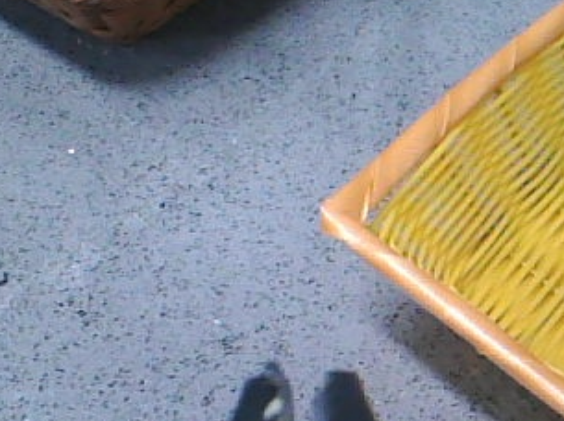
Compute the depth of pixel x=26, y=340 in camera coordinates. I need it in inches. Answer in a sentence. Pixel x=26, y=340 sits 14.7 inches from the camera.
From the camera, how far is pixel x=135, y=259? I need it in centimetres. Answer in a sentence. Pixel x=135, y=259 has a depth from the camera of 39.9 centimetres.
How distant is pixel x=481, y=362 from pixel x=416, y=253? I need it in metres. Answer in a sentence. The real-world distance between pixel x=416, y=253 and pixel x=481, y=362 is approximately 0.051 metres.
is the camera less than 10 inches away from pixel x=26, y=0 no
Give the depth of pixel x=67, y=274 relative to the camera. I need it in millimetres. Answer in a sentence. The distance between the lens and pixel x=67, y=274 is 396 millimetres.
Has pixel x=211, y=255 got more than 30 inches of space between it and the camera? no
